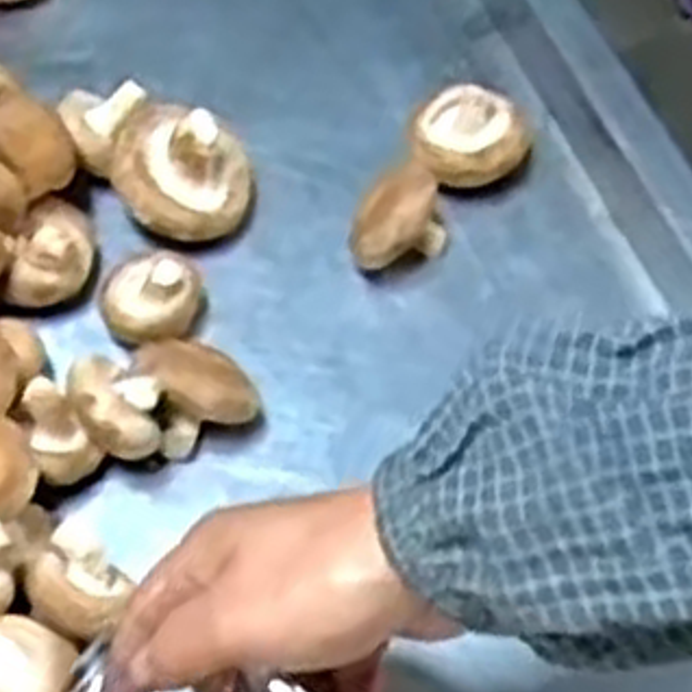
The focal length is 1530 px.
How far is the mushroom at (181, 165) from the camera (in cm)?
69.1
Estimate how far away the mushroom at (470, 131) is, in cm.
70.3
